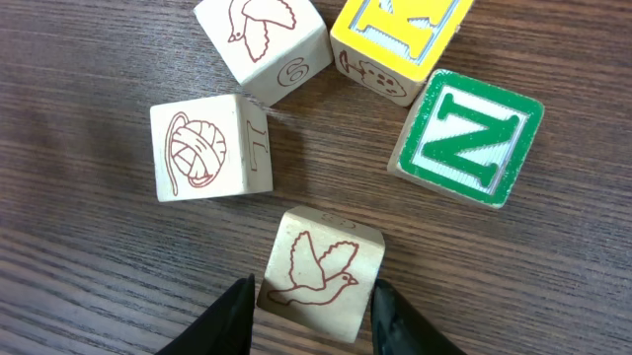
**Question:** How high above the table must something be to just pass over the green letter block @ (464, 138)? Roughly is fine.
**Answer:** Its top is 3 cm up.

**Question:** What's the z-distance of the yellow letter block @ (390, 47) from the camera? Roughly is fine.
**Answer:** Somewhere near 9 cm.

